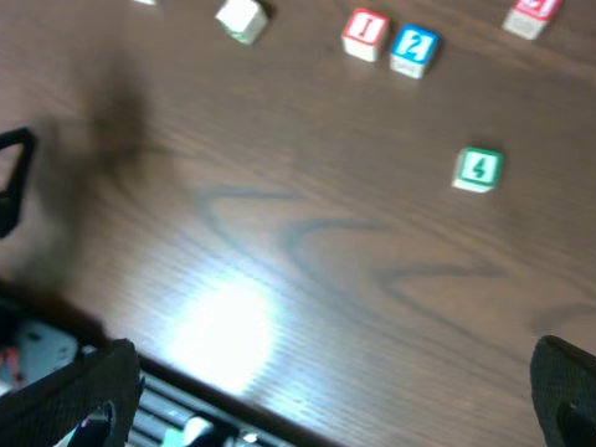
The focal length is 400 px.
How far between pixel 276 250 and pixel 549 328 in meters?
0.25

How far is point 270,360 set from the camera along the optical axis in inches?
14.96

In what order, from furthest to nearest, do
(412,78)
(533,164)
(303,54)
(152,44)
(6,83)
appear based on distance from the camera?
1. (6,83)
2. (152,44)
3. (303,54)
4. (412,78)
5. (533,164)

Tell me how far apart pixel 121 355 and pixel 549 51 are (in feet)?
1.35

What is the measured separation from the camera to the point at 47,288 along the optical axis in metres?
0.44

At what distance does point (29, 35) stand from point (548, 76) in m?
0.54

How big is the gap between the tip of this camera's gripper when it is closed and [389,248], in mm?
280

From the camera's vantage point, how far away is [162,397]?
1.257 ft

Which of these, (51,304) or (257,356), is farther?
(51,304)

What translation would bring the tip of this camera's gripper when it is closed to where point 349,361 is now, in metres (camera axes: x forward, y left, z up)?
(0.269, -0.040, -0.091)

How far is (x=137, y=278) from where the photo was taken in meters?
0.41

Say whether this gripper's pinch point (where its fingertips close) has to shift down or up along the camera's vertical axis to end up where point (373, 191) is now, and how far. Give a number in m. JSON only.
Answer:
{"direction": "up", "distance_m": 0.064}

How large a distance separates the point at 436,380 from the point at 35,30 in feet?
1.80

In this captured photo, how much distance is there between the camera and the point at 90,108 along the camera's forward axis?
0.44m

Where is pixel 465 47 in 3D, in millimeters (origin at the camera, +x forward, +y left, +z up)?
(361, -155, 163)

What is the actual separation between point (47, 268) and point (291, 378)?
27.8 cm

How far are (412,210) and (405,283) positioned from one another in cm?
6.7

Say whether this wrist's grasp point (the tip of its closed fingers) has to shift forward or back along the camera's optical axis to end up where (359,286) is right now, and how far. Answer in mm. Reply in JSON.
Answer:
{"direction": "forward", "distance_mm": 272}

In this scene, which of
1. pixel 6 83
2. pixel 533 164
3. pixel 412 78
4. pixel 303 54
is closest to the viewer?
pixel 533 164

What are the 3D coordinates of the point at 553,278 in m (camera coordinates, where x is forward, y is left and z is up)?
(0.331, -0.221, -0.048)

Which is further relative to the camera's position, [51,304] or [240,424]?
[51,304]

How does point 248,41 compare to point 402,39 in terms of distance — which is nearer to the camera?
point 402,39

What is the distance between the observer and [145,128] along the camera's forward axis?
1.391 ft

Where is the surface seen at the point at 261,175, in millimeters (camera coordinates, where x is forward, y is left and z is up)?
(394, 34, 46)

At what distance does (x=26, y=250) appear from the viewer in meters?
0.44

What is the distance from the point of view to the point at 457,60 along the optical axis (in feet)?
1.19

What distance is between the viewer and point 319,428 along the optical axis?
36.6cm
